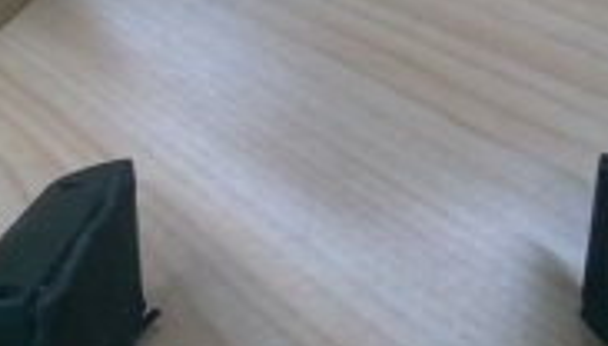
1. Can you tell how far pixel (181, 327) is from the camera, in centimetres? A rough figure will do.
10 cm
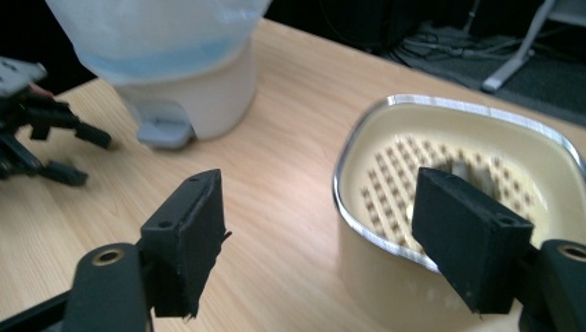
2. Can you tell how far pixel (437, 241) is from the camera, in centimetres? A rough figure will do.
9 cm
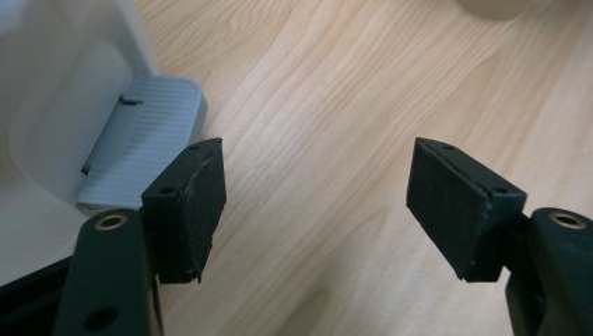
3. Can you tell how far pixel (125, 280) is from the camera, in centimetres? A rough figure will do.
5 cm
